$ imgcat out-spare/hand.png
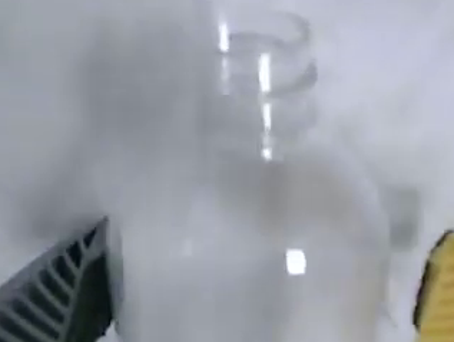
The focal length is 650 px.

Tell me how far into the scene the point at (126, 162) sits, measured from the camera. 11.7cm
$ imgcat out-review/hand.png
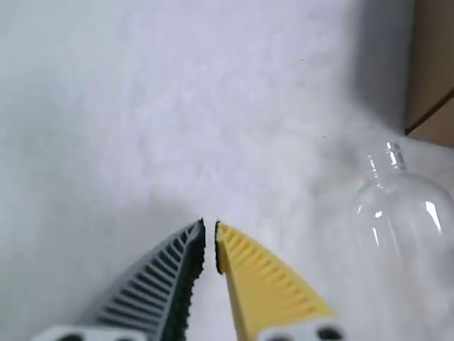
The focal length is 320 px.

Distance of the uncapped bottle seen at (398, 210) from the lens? 16.4cm
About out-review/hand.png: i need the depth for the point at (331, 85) 18.8cm
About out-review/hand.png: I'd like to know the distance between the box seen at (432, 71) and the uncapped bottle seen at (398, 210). 7.2cm
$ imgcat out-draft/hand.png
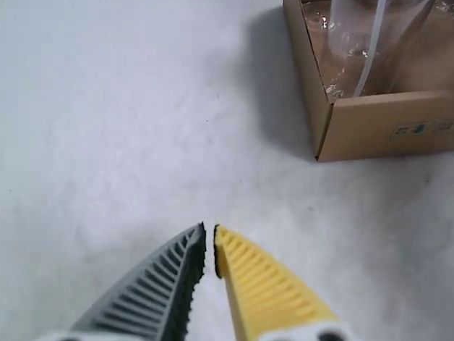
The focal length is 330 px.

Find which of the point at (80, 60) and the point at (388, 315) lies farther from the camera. The point at (80, 60)
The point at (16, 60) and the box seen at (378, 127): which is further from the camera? The point at (16, 60)
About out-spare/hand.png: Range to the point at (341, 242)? 12.5cm
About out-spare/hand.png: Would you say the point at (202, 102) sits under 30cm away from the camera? Yes
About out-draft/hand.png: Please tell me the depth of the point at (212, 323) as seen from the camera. 16.5cm
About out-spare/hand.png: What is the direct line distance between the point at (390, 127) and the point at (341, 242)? 2.3cm
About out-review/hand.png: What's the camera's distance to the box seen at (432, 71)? 16.3cm
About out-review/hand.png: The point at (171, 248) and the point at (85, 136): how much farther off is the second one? 6.9cm
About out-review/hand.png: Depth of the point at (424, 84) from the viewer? 16.9cm
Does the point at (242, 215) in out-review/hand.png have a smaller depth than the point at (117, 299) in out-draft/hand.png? No
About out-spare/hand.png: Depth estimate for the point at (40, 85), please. 11.1cm
